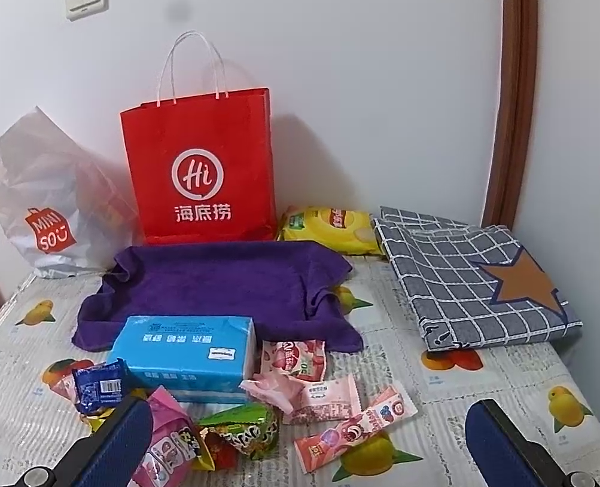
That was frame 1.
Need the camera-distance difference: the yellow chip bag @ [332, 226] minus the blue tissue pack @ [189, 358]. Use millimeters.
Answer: ~290 millimeters
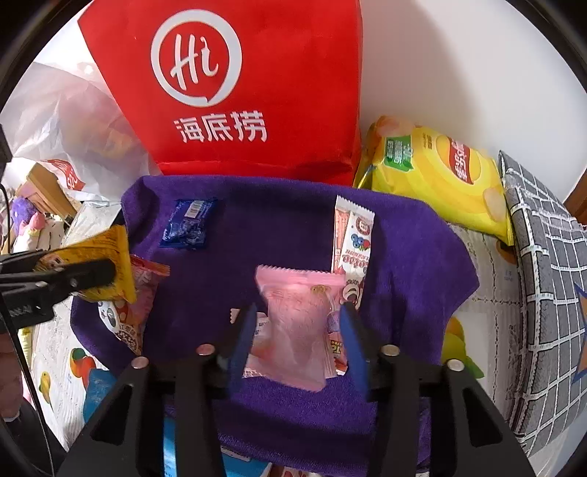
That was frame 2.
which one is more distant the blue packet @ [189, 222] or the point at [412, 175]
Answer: the blue packet @ [189, 222]
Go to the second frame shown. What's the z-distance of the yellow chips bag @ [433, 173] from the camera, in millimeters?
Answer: ~172 millimeters
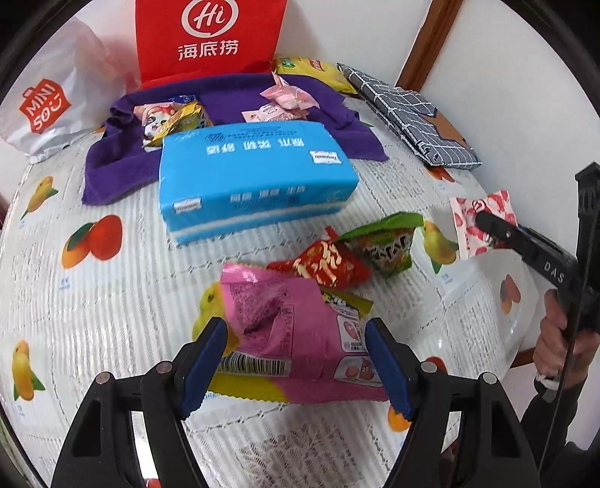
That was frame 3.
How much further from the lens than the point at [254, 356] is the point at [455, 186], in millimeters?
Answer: ~208 millimeters
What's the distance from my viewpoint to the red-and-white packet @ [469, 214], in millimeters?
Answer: ~181 millimeters
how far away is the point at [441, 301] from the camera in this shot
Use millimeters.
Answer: ~201 millimeters
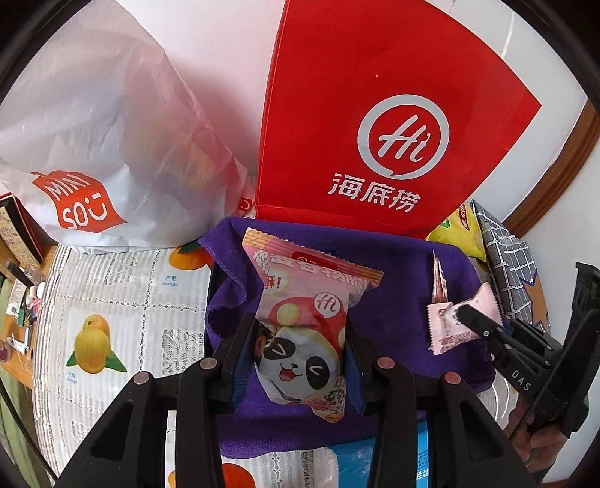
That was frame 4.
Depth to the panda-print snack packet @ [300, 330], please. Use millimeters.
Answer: ~88 millimeters
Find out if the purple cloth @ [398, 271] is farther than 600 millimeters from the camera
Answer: no
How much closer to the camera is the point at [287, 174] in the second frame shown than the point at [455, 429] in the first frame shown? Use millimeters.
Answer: 131 millimeters
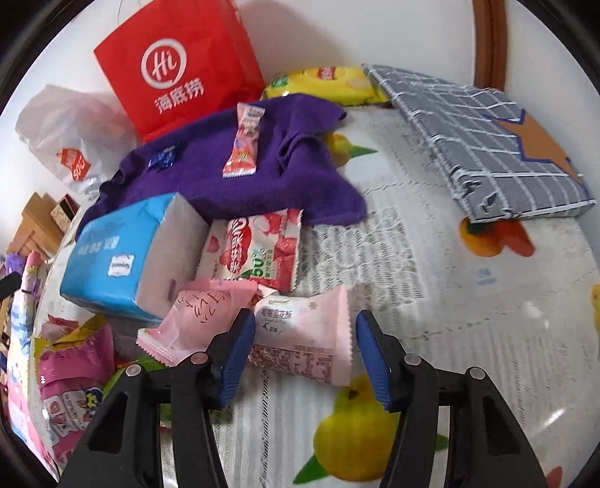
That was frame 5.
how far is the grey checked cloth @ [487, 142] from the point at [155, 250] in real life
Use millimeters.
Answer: ~316 millimeters
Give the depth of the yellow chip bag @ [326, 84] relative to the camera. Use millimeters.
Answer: ~270 millimeters
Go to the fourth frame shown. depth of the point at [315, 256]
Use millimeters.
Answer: ~113 millimeters
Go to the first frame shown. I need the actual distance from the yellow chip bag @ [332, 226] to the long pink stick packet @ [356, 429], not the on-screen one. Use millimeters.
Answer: ~386 millimeters
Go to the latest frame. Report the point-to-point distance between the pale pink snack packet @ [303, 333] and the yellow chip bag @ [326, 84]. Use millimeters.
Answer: ~331 millimeters
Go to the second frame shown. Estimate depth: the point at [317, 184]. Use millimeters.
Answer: ~183 millimeters
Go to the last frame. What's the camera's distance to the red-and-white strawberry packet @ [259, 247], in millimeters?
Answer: ~144 millimeters
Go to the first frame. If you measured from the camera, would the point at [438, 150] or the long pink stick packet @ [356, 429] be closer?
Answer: the long pink stick packet @ [356, 429]
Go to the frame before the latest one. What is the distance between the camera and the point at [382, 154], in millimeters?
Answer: ~169 millimeters
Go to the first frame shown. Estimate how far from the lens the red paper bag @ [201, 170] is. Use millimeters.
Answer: ~552 millimeters
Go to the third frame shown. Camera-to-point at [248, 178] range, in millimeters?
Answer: ~150 millimeters
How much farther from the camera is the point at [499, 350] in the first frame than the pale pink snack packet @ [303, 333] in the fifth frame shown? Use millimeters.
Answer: 303 millimeters
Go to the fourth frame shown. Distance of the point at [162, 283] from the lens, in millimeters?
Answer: ~210 millimeters
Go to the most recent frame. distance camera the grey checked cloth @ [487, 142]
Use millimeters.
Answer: ~168 millimeters
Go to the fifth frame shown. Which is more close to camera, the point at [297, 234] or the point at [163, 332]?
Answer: the point at [163, 332]
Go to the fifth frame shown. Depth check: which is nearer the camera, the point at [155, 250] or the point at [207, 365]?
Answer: the point at [207, 365]
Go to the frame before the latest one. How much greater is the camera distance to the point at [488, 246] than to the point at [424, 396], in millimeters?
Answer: ~248 millimeters
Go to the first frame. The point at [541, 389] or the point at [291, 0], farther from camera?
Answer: the point at [291, 0]
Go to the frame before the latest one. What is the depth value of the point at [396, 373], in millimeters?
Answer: ~69 millimeters
